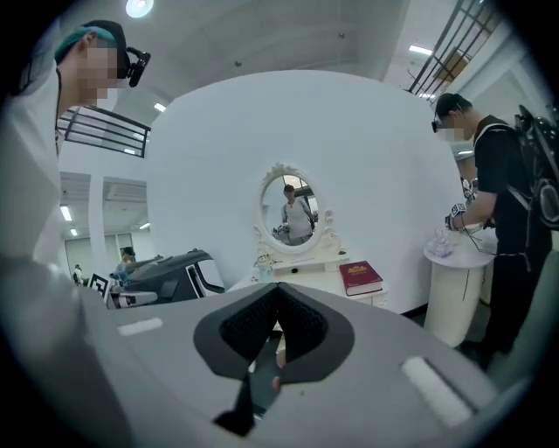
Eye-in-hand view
Query: Is the spot at x=270, y=137 at a shallower depth than the spot at x=204, y=127? Yes or no?
Result: yes
Query: Is the spot at x=358, y=175 less than 2 meters from the camera? Yes or no?
Result: yes
Query: How far does the camera sit from the spot at x=275, y=174 in meters? Leave out the unit.
Result: 1.000
Query: Farther one, the spot at x=363, y=215 or the spot at x=177, y=142?
Result: spot at x=177, y=142
Query: Find the depth of the spot at x=199, y=187. Give it in meters. Leave out the unit.
Result: 1.200
